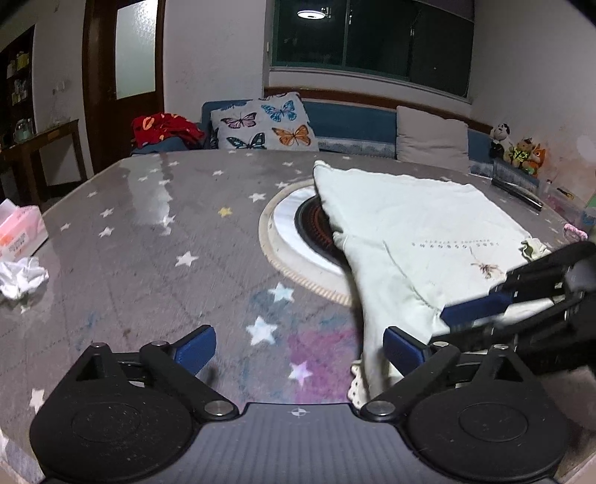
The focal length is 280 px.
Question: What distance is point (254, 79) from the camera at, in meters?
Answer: Estimated at 1.710 meters.

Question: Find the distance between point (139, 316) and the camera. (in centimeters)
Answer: Maybe 20.6 centimeters.

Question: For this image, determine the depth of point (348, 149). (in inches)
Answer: 72.7 inches.

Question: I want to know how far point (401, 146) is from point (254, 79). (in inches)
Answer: It comes to 46.4 inches.

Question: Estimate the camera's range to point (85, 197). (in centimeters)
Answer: Close to 40.8 centimeters.

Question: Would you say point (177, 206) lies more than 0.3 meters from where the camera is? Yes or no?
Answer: yes

